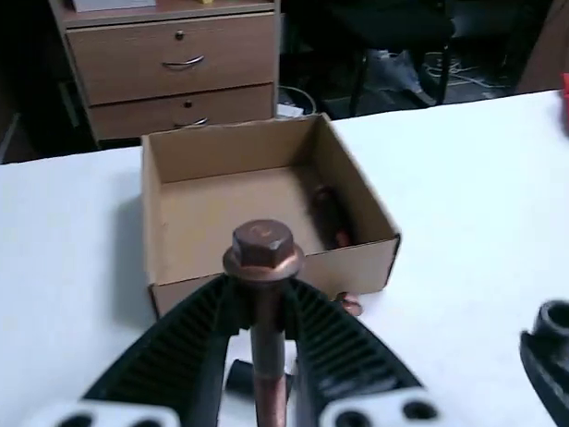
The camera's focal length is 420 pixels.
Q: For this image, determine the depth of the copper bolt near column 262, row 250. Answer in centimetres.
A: 11.6 cm.
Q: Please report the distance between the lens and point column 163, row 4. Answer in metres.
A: 1.077 m.
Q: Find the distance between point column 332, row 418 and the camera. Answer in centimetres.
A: 7.2 cm.
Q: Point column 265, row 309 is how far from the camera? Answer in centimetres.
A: 12.3 cm.
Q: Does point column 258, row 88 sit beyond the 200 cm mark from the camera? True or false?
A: False.
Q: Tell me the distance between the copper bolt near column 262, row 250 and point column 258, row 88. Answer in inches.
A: 47.8 in.
